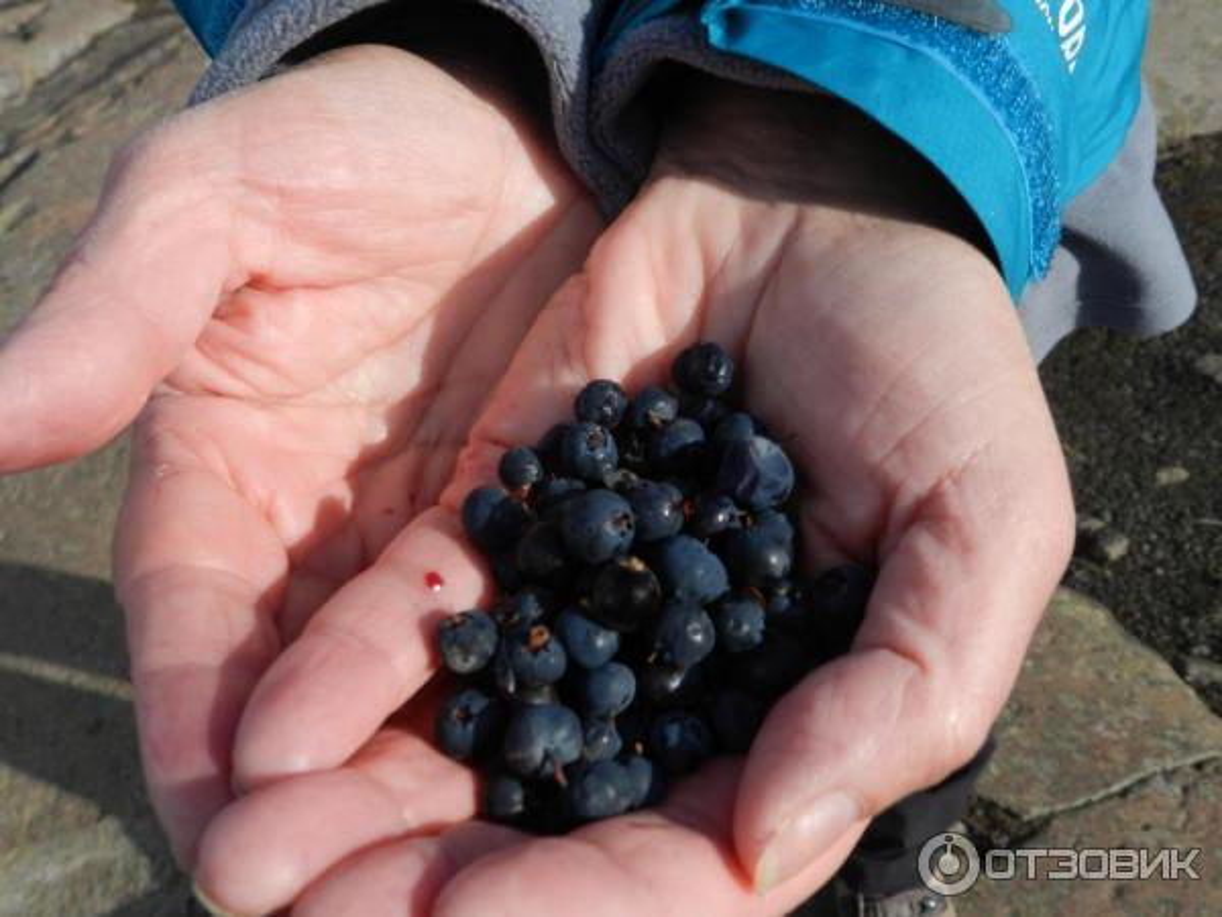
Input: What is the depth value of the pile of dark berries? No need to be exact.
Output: 336 millimeters
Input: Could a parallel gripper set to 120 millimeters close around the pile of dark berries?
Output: Yes
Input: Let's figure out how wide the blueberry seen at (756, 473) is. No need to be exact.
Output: 11 millimeters
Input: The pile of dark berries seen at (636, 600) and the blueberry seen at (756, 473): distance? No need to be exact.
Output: 30 millimeters
